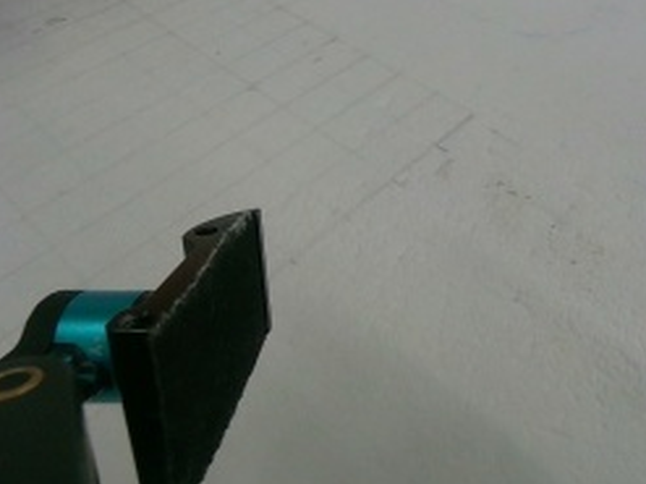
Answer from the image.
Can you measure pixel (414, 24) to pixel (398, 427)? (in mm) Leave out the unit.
186

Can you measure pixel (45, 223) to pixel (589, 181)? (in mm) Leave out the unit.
183

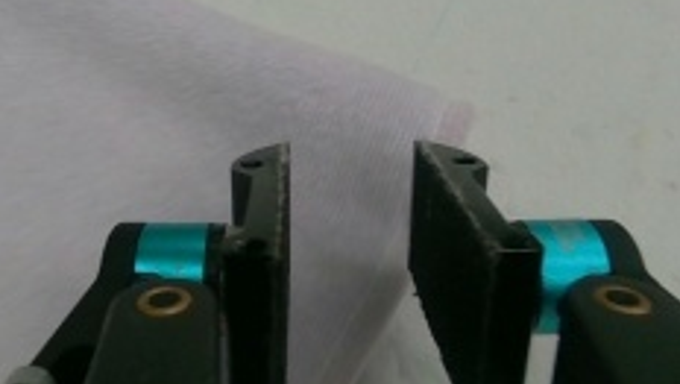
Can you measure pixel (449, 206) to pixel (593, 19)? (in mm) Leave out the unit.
114

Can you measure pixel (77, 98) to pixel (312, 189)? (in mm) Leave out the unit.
57

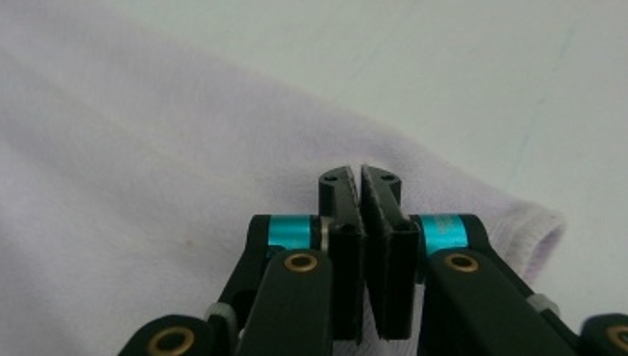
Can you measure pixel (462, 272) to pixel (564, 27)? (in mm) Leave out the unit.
171

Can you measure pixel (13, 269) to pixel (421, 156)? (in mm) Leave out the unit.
136

